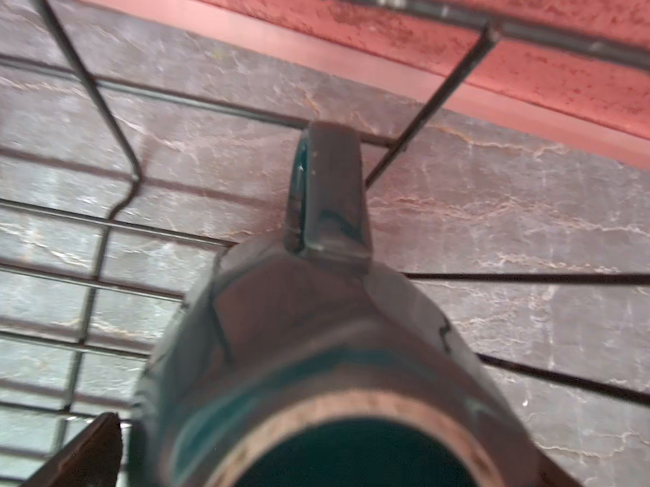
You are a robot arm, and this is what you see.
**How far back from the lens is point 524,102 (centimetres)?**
Roughly 23.0 cm.

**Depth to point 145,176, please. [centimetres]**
Roughly 17.9 cm.

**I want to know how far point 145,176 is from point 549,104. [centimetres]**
Roughly 24.1 cm.

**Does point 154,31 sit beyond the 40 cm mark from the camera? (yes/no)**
No.

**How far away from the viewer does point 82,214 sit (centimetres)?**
Roughly 17.1 cm.

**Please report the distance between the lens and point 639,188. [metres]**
Roughly 0.239 m.

